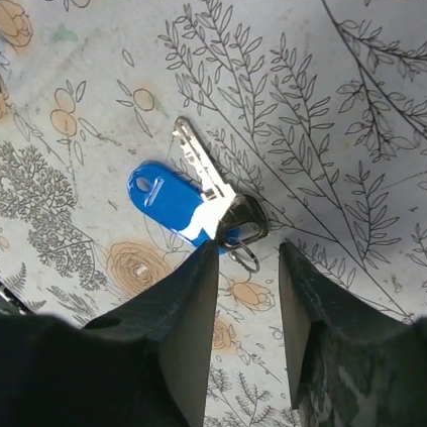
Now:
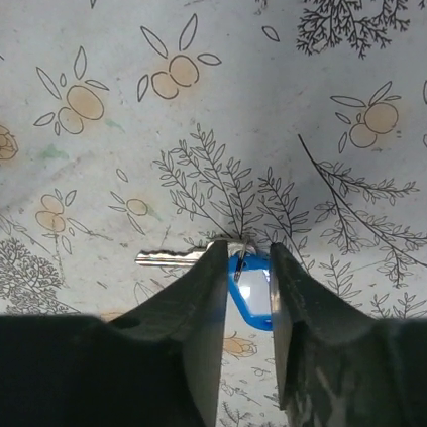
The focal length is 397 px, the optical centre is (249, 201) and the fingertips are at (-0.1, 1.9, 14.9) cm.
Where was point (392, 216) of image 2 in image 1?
out of view
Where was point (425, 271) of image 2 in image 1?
out of view
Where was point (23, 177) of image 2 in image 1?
[38, 67]
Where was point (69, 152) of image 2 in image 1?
[77, 32]
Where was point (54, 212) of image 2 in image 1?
[66, 111]
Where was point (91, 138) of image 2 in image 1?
[97, 11]
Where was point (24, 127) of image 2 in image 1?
[37, 4]
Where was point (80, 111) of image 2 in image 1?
out of view
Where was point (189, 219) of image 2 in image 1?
[196, 114]
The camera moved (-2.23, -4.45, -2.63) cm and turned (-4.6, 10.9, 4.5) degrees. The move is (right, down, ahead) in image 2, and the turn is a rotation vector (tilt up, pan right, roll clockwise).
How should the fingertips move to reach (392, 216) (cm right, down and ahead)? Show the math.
Match in image 1: out of view, so can't triangulate
Depth by eye: about 13.7 cm
Right of the camera = (x - centre x) * depth / focal length = (392 - 249) * 13.7 / 397 = 4.9 cm
Down from the camera = (y - centre y) * depth / focal length = (216 - 201) * 13.7 / 397 = 0.5 cm
From the fingertips = (right, down, depth) - fingertips = (4.9, 0.5, 13.7) - (-0.1, 1.9, 14.9) = (5.0, -1.4, -1.2) cm
Is that point where the fingertips would close? no
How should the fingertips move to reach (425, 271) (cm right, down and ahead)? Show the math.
Match in image 1: out of view, so can't triangulate
Depth by eye: about 15.0 cm
Right of the camera = (x - centre x) * depth / focal length = (425 - 249) * 15.0 / 397 = 6.6 cm
Down from the camera = (y - centre y) * depth / focal length = (271 - 201) * 15.0 / 397 = 2.6 cm
From the fingertips = (right, down, depth) - fingertips = (6.6, 2.6, 15.0) - (-0.1, 1.9, 14.9) = (6.7, 0.7, 0.1) cm
Is that point where the fingertips would close? no
